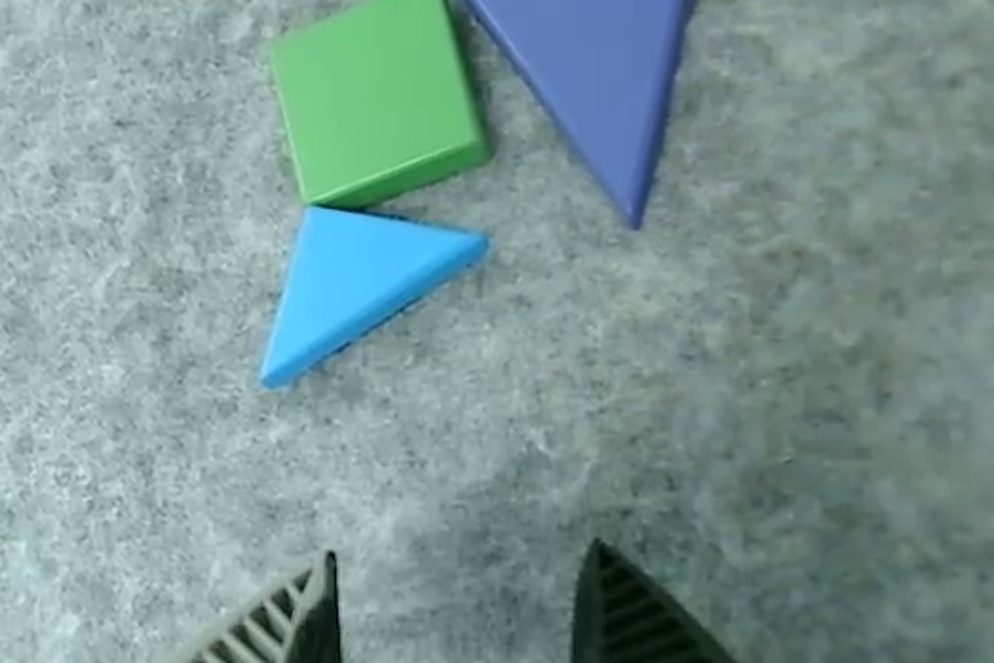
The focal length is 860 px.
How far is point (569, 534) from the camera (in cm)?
14.0
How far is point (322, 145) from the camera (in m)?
0.152
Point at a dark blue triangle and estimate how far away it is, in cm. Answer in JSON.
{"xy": [593, 52], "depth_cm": 14.4}
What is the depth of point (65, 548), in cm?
16.2
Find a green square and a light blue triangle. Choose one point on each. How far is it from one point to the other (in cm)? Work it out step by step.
Green square: at (375, 92), depth ≈ 15.1 cm
Light blue triangle: at (354, 284), depth ≈ 14.9 cm
Offset across the image ≈ 3.4 cm
Depth offset = 15.1 − 14.9 = 0.2 cm
Distance = √(offset across the image² + depth offset²) = √(3.4² + 0.2²) = 3.4 cm
